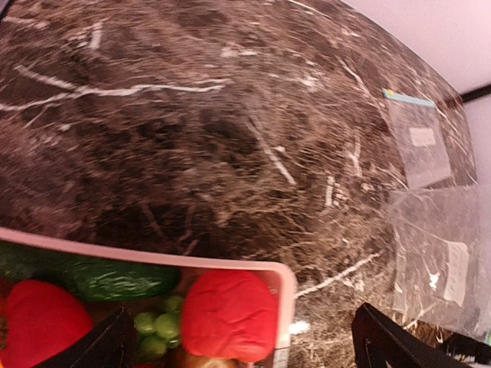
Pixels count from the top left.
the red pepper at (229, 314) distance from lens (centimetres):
14
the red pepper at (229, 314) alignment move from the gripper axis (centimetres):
1 left and 4 down
